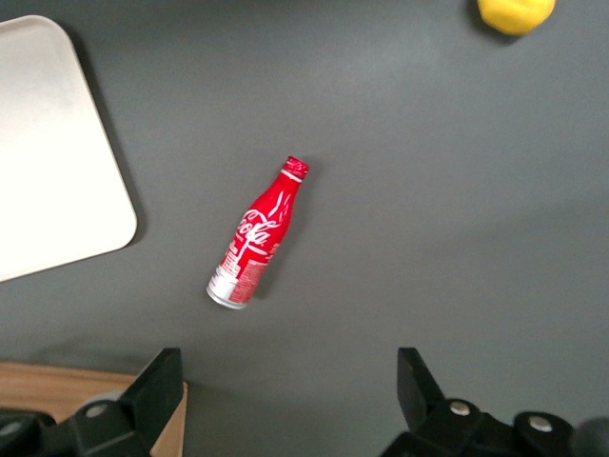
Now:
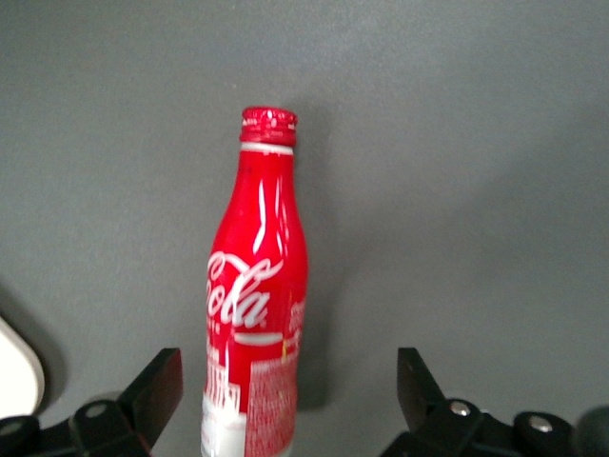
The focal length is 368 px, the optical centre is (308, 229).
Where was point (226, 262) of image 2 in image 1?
[258, 215]
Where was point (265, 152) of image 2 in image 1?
[290, 177]
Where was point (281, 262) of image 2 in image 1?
[279, 224]
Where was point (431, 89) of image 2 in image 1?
[369, 177]
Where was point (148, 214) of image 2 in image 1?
[221, 176]
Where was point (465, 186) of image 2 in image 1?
[366, 224]
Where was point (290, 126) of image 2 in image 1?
[305, 171]
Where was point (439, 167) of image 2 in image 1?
[359, 211]
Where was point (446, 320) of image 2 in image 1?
[334, 280]
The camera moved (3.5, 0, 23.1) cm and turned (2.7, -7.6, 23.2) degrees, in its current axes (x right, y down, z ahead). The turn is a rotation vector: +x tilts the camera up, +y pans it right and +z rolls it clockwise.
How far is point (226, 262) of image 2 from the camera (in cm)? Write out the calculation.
Same point in image 1: (258, 215)
Lens distortion: small
Without the rotation = (258, 215) rotated by (-2.7, 7.6, -23.2) degrees = (308, 243)
Shift in x = 308 - 226 = 82 px
Pixels from centre = 308 - 308 = 0 px
Depth = (focal length * move right - pixels from centre * move ahead) / shift = (368 * 3.5 - 0 * 23.1) / 82 = (1288 - 0) / 82 = 1288 / 82 = 15.7 cm
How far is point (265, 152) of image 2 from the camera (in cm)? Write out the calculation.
Same point in image 1: (290, 177)
Lens distortion: small
Without the rotation = (290, 177) rotated by (-2.7, 7.6, -23.2) degrees = (322, 196)
Shift in x = 322 - 265 = 57 px
Pixels from centre = 322 - 308 = 14 px
Depth = (focal length * move right - pixels from centre * move ahead) / shift = (368 * 3.5 - 14 * 23.1) / 57 = (1288 - 323.4) / 57 = 964.6 / 57 = 16.9 cm
